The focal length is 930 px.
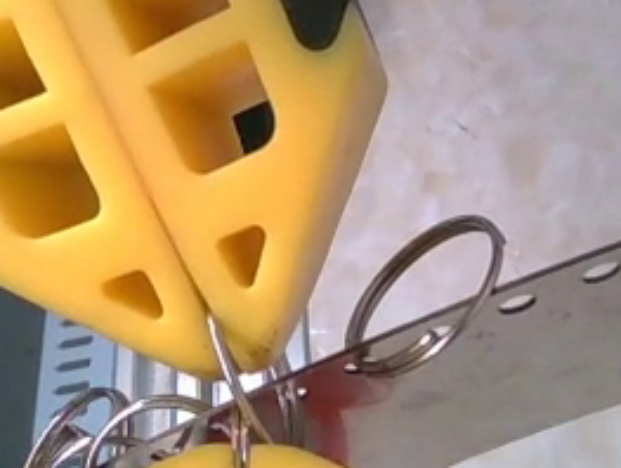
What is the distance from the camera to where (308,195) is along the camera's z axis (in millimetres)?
92

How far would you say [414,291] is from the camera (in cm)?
38.3

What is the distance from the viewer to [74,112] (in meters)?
0.089

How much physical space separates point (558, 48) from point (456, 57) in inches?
1.77

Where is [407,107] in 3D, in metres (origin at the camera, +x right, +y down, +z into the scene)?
(0.044, -0.058, 0.426)

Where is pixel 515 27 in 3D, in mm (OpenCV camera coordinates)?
(94, -95, 427)

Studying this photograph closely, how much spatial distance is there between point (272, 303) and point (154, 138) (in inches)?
0.82

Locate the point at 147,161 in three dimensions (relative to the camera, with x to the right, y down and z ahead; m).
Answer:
(-0.016, -0.007, 0.091)

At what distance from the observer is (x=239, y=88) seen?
9.6 centimetres

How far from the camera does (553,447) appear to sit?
0.340m

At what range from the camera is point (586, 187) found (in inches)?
14.98

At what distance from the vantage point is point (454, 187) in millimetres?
399

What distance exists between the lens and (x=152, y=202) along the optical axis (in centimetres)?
9.3

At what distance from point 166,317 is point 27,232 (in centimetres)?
1.7

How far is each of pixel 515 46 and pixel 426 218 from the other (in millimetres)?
94

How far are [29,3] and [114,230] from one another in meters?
0.024

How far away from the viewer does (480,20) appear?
435 millimetres

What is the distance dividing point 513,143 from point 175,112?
0.324 metres
